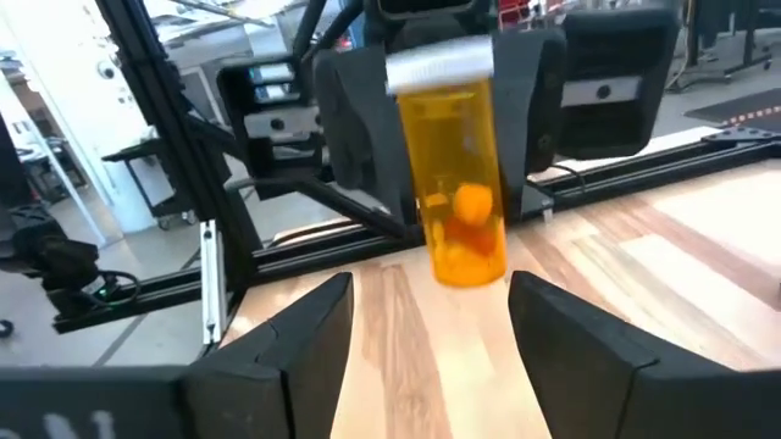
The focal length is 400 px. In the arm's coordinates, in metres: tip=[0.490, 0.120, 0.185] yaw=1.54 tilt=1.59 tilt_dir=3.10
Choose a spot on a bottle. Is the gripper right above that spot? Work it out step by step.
Bottle: pixel (454, 183)
Where the gripper would land: (433, 288)
Gap right in the image ≈ 0.012 m
Gap up in the image ≈ -0.001 m
Image right, in the arm's axes = (cos(yaw), sin(yaw)) = (cos(1.54), sin(1.54)) = (0.031, 1.000)
Image up, in the arm's axes = (-sin(yaw), cos(yaw)) = (-1.000, 0.031)
Move = gap right × image right + gap up × image up = 0.012 × (0.031, 1.000) + (-0.001) × (-1.000, 0.031) = (0.001, 0.012) m
Target = tip + move = (0.490, 0.120) + (0.001, 0.012) = (0.491, 0.132) m
Length of the move = √(0.001² + 0.012²) = 0.012 m
Lined up (within 0.02 m)? 0.012 < 0.02, so yes
